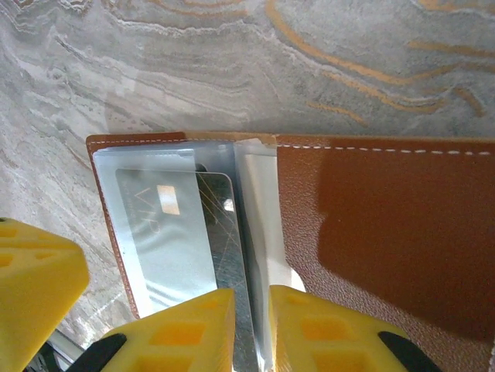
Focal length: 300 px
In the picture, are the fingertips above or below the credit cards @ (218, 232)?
below

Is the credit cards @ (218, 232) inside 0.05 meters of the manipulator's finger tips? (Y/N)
Y

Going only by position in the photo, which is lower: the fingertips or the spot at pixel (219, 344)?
the spot at pixel (219, 344)

